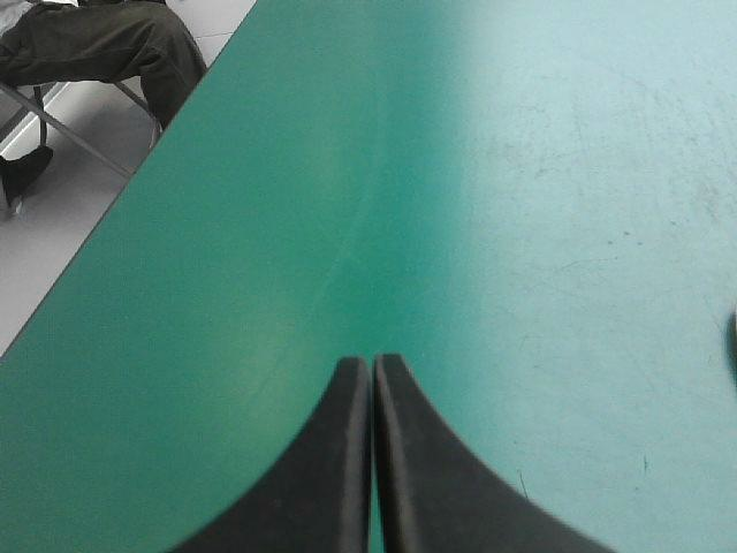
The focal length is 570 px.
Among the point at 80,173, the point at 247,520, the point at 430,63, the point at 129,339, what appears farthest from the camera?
the point at 80,173

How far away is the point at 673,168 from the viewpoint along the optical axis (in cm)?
37.3

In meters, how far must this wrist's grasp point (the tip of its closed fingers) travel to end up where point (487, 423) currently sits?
0.16

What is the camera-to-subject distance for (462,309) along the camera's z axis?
0.31 m

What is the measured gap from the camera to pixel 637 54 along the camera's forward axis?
485mm

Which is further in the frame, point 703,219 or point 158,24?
point 158,24

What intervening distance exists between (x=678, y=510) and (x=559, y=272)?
13.1 centimetres

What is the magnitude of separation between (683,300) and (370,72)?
1.084ft

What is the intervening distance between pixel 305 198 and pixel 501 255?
14.1 centimetres

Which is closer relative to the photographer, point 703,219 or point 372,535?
point 372,535

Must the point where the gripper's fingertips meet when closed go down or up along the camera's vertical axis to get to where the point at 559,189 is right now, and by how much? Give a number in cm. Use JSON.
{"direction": "up", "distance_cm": 7.0}

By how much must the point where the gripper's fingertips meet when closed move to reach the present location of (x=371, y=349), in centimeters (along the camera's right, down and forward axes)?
(0.2, 2.2, 17.7)

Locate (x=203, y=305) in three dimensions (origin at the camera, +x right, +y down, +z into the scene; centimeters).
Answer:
(-9.4, 3.4, 33.4)

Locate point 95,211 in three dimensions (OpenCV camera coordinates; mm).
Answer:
(-745, -101, 1589)

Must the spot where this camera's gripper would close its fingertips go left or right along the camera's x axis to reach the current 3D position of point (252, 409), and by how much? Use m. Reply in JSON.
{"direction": "left", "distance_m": 0.056}

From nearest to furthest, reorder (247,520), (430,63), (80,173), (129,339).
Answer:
(247,520), (129,339), (430,63), (80,173)

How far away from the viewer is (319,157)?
43.0cm

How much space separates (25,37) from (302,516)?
153.2cm

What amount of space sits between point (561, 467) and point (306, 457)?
19.8 centimetres

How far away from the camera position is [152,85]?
53.41 inches

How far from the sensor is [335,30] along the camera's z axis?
1.938ft

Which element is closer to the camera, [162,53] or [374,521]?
[374,521]

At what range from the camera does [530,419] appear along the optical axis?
25.9cm

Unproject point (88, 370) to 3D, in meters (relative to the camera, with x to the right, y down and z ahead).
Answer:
(-0.149, 0.066, 0.310)

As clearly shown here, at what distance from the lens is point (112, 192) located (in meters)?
1.64

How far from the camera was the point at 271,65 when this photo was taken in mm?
550

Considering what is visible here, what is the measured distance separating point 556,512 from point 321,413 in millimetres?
180
